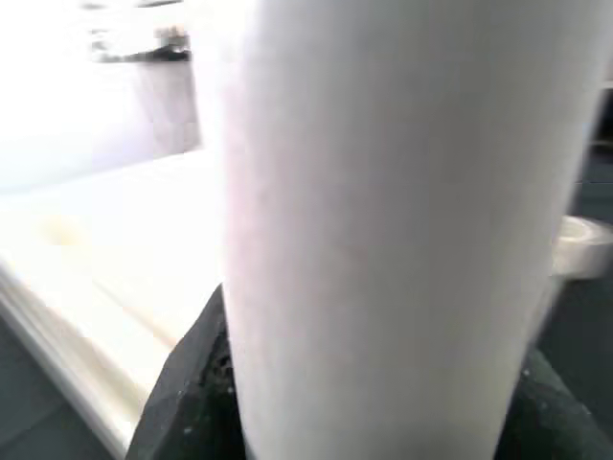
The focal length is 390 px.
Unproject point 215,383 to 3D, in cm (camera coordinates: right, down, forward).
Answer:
(-1.5, 2.5, 6.2)

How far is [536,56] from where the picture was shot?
0.132ft

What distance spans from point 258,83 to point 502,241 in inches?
1.38

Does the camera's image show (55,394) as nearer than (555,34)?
No

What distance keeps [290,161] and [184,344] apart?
0.131 ft

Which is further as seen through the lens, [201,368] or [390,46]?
[201,368]

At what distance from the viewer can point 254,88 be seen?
0.148ft

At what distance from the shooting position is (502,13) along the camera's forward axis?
0.123 feet

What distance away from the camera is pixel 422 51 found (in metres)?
0.04

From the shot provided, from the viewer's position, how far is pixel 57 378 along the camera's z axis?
24.6cm

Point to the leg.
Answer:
(393,220)

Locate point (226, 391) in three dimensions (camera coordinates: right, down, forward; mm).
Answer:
(-13, 26, 62)

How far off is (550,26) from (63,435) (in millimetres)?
277

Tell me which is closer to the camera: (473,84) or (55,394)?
(473,84)

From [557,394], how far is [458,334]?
0.02 meters

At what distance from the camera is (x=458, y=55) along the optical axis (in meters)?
0.04

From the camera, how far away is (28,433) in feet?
0.72

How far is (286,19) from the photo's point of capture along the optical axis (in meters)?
0.04
